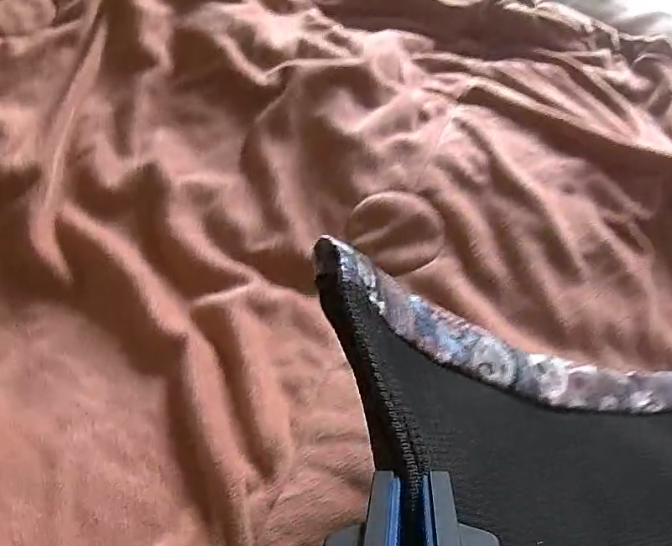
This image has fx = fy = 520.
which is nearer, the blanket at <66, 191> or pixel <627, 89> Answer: blanket at <66, 191>
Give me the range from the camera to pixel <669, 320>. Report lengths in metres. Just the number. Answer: 0.254
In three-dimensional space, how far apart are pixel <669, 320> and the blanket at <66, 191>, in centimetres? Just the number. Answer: 35.2
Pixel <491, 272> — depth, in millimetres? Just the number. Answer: 267
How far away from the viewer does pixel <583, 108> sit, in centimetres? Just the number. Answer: 40.7
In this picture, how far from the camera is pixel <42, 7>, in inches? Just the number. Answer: 10.7
